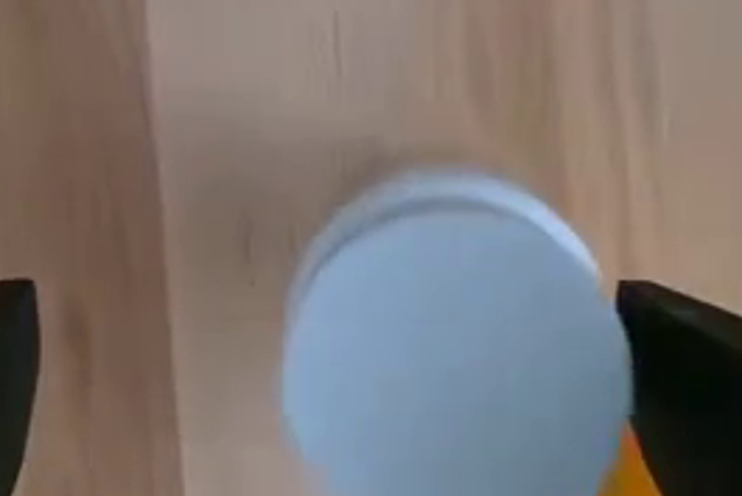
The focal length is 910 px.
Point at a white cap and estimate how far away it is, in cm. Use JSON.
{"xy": [457, 351], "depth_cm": 9.0}
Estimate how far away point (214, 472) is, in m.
0.168
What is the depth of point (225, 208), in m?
0.166
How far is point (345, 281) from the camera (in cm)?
9.3
